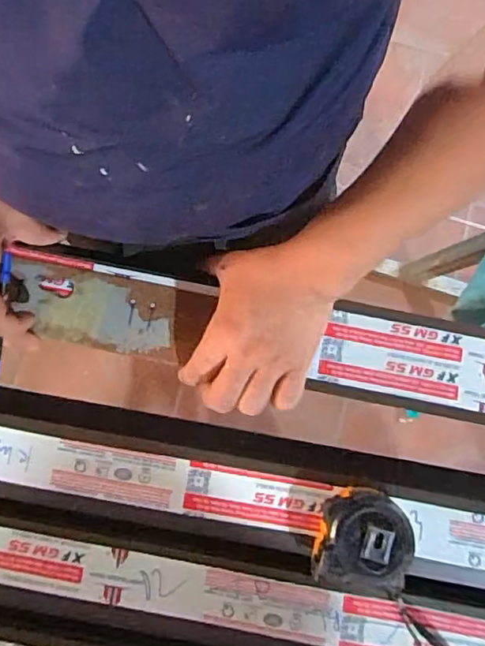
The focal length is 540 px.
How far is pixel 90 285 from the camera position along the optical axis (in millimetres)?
499

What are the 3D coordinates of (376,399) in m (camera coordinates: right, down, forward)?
(0.119, 0.066, 0.512)

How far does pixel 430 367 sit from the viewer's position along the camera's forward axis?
523 millimetres

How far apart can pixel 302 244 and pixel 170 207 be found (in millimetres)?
144

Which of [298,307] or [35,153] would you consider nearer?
[35,153]

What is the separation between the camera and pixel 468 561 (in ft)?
1.70

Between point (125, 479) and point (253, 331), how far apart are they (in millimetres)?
179

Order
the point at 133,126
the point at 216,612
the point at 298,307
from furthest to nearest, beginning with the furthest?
the point at 216,612 → the point at 298,307 → the point at 133,126

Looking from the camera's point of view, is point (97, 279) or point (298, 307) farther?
point (97, 279)

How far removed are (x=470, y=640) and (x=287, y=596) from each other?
0.515ft

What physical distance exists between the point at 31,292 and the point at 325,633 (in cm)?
39.1

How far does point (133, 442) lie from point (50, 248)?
0.647 ft

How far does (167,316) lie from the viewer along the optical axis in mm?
503

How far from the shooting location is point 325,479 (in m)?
0.51

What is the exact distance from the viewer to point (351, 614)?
0.51 metres

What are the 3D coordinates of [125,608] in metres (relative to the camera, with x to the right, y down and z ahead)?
(-0.102, 0.241, 0.498)

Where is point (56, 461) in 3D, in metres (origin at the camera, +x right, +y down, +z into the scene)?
(-0.166, 0.120, 0.492)

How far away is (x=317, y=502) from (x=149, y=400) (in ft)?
2.92

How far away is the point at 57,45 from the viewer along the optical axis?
0.746 ft

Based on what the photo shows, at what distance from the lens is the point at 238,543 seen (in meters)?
0.50

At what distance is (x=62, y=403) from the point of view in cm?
53.8

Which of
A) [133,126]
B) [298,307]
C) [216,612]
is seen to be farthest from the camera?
[216,612]
